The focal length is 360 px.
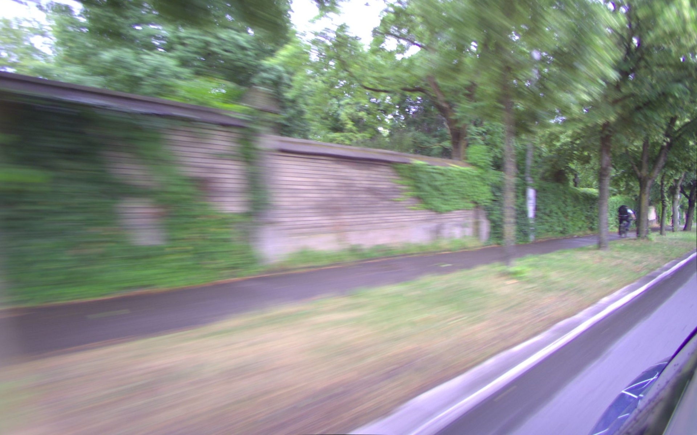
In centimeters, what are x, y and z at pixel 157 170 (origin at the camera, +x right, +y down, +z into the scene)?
(-284, -64, 549)

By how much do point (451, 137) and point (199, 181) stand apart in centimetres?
1124

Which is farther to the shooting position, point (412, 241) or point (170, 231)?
point (412, 241)

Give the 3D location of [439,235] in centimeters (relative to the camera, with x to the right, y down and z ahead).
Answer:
(281, 63, 1053)

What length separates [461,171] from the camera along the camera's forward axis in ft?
36.2

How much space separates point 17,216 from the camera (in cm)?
432

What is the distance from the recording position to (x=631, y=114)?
412 inches

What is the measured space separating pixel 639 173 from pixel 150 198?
22.4 m

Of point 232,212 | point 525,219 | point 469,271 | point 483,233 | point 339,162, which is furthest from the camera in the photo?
point 525,219

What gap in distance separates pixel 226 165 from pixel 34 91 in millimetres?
2624

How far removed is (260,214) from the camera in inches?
253

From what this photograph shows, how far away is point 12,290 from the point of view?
4189 mm

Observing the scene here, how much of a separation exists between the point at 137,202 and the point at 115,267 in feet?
3.37

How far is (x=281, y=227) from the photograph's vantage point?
663 cm

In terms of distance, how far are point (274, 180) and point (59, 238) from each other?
3393 mm

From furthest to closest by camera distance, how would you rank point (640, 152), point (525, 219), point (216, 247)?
point (640, 152) → point (525, 219) → point (216, 247)

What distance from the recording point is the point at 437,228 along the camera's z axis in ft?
34.8

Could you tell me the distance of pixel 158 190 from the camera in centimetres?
544

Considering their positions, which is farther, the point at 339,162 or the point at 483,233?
the point at 483,233

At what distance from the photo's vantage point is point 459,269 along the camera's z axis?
735 cm

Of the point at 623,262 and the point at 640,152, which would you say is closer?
the point at 623,262

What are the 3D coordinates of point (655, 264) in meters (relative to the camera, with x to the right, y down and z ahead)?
(7.96, 1.26, 9.21)

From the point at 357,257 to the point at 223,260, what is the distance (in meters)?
3.11
